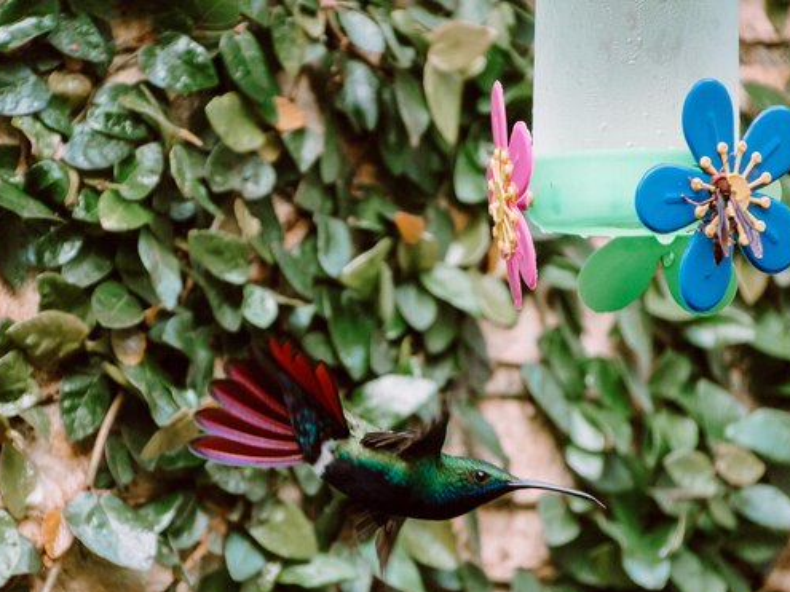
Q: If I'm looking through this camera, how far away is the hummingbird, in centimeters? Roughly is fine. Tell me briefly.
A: It's roughly 50 centimeters from the lens.
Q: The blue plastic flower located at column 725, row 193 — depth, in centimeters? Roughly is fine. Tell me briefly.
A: Somewhere near 52 centimeters.
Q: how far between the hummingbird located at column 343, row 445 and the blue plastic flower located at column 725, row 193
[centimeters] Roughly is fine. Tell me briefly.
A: About 12 centimeters, straight-line.
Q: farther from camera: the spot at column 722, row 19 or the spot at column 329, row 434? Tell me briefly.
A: The more distant is the spot at column 722, row 19.
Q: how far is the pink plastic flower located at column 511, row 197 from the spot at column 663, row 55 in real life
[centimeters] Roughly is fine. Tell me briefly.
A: It comes to 6 centimeters.
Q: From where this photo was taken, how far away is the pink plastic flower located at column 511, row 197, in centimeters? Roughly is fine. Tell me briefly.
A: Estimated at 55 centimeters.
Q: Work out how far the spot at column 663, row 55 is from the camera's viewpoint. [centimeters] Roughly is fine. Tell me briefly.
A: It's roughly 57 centimeters from the lens.
